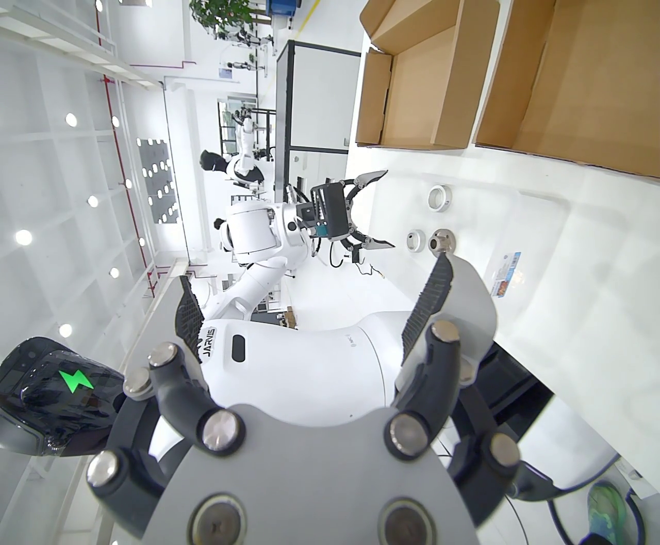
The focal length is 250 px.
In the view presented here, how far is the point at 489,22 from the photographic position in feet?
1.04

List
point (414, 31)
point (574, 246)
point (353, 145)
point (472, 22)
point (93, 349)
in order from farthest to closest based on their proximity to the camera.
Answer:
point (93, 349)
point (353, 145)
point (414, 31)
point (472, 22)
point (574, 246)

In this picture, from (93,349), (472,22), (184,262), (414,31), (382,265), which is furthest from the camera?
(184,262)

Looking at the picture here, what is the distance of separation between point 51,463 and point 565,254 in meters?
4.81

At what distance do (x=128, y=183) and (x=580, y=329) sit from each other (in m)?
6.82

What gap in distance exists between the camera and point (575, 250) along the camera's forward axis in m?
0.26

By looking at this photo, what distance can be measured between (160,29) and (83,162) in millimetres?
2804

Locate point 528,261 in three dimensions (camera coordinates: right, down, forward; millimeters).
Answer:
(286, -4, 313)

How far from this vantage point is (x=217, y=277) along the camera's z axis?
21.351ft

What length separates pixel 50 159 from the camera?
11.140 ft

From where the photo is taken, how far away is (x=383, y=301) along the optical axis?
192.2 cm

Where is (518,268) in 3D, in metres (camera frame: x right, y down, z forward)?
(0.282, 0.005, 0.327)

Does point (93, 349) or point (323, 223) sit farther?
point (93, 349)

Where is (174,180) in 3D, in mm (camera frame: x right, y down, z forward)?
(-3112, -1833, 5432)

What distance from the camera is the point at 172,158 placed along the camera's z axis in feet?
17.19

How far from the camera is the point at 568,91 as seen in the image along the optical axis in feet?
0.81

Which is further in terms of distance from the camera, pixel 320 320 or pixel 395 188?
pixel 320 320

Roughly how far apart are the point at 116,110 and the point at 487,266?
22.251ft

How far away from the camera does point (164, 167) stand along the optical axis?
529.4 centimetres

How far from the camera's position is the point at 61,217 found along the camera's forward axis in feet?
11.81

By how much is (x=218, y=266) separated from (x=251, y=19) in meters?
4.96

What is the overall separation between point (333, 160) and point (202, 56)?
17.590 ft

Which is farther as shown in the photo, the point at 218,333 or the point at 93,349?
the point at 93,349
